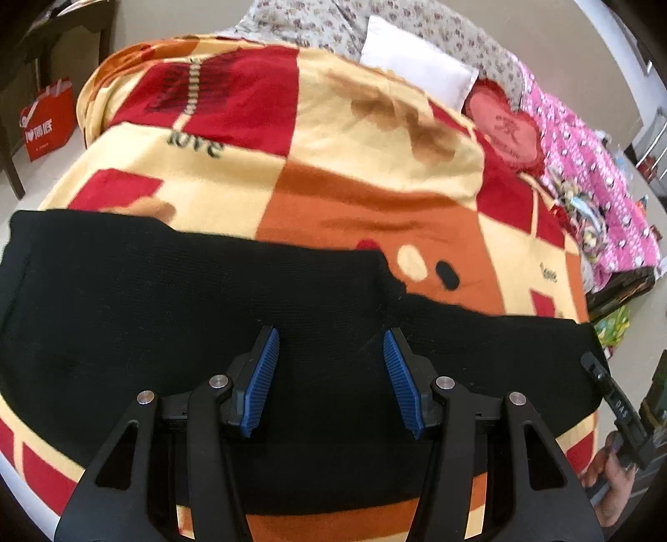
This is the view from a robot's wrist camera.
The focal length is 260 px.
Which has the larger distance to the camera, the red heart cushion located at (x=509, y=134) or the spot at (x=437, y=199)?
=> the red heart cushion located at (x=509, y=134)
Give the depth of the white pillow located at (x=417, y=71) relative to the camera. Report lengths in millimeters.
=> about 553 millimeters
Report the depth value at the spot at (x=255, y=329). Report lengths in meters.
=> about 0.121 meters
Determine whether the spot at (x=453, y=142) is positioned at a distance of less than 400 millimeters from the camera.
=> yes
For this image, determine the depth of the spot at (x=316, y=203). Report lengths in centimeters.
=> about 20.5 centimeters
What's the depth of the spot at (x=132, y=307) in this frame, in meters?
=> about 0.100 meters
